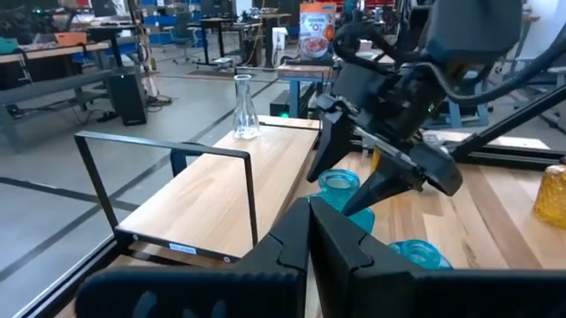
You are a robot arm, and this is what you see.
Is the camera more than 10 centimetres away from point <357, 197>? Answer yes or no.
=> yes
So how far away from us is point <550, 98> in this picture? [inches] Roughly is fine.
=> Point <550, 98> sits about 20 inches away.
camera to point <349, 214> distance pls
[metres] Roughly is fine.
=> 0.30 metres from the camera.
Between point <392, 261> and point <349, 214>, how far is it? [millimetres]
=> They're about 247 millimetres apart.
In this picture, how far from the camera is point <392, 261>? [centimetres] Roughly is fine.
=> I'd say 6 centimetres.
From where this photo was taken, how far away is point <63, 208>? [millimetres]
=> Maybe 1900 millimetres.
